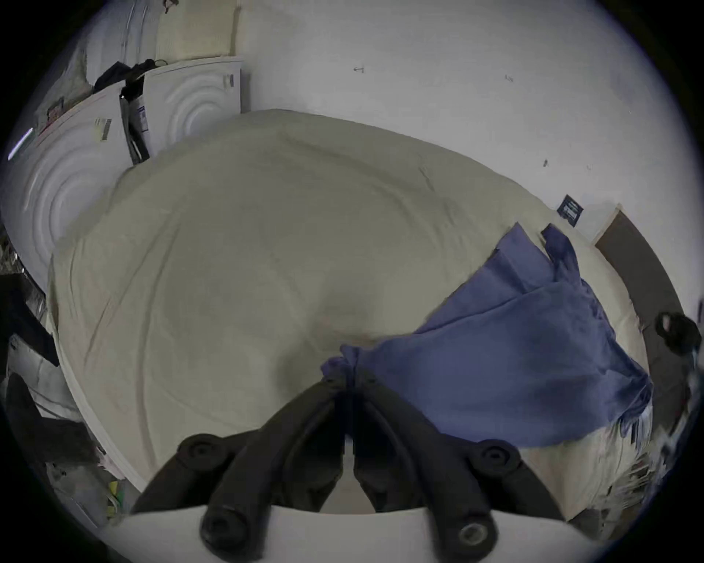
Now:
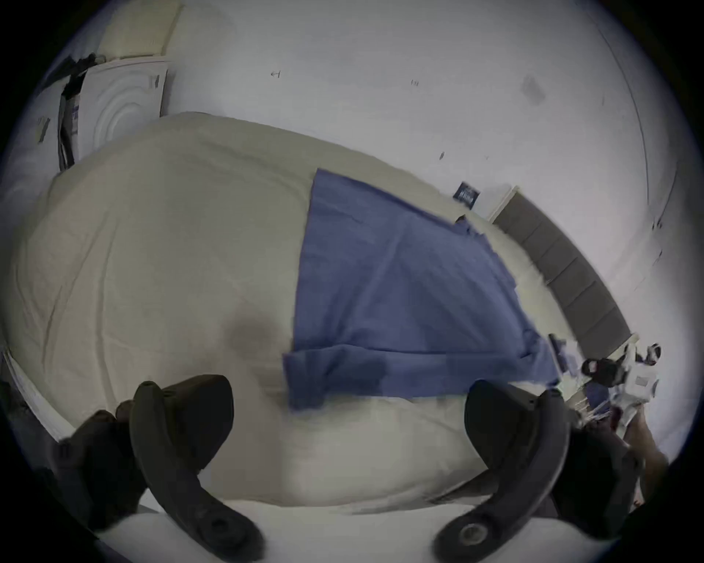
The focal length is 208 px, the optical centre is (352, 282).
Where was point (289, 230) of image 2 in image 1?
[396, 260]
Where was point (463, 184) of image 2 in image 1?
[567, 197]
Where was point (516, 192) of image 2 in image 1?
[619, 211]
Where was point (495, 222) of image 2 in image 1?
[598, 245]
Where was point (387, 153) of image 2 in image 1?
[489, 157]
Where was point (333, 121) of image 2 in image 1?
[429, 120]
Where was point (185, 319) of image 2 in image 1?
[248, 379]
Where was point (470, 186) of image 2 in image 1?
[574, 201]
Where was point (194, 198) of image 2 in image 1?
[275, 206]
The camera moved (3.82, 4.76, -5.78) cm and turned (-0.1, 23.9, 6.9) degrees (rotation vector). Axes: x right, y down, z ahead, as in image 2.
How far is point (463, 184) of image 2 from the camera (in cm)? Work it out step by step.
Same point in image 1: (567, 197)
Lens distortion: too large to triangulate
Depth by eye ≈ 110.3 cm
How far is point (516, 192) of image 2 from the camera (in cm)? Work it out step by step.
Same point in image 1: (619, 211)
Lens distortion: too large to triangulate
Depth by eye ≈ 103.0 cm
